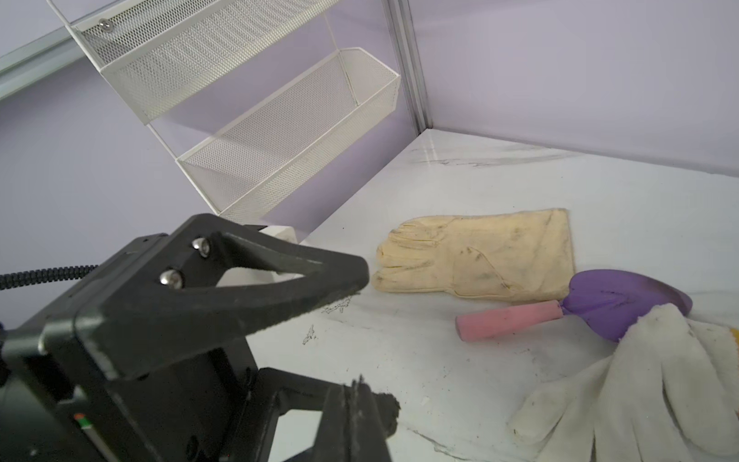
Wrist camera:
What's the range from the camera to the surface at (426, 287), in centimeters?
41.4 cm

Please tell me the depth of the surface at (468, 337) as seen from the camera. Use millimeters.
342 mm

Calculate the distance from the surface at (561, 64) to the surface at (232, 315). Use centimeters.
55.9 cm

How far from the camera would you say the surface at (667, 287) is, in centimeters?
32.0 cm

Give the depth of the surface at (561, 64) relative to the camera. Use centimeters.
46.9 cm

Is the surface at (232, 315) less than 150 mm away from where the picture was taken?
yep

